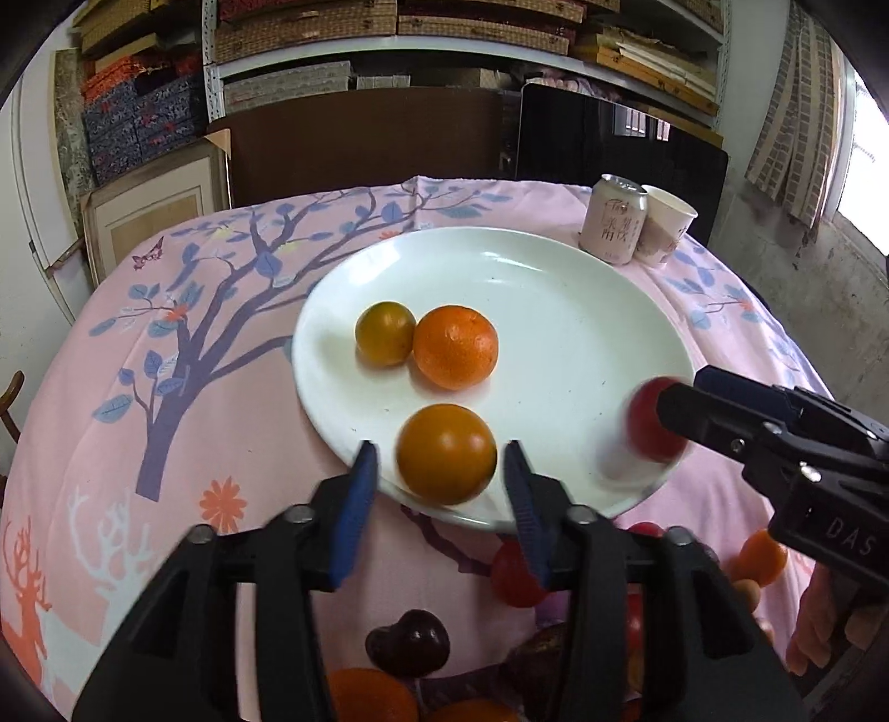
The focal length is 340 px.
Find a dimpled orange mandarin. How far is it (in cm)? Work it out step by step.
Position in the image: (456, 346)
Endpoints: (412, 344), (498, 352)
Apparent size = sqrt((498 - 412)^2 + (352 - 344)^2) = 86 px
Physical size ≈ 4.5 cm
Distance = focal length * physical size / apparent size = 340 * 4.5 / 86 = 17.8 cm
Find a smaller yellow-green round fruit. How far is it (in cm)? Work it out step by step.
Position in the image: (384, 332)
Endpoints: (385, 301), (385, 369)
Apparent size = 369 - 301 = 68 px
Physical size ≈ 3.8 cm
Distance = focal length * physical size / apparent size = 340 * 3.8 / 68 = 19.0 cm
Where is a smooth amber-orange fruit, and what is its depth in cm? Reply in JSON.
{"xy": [445, 455], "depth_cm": 10.6}
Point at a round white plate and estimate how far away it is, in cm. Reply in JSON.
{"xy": [555, 289], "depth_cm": 27.3}
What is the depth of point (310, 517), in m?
0.075
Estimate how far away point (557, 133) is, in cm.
79.8
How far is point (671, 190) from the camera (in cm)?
94.2
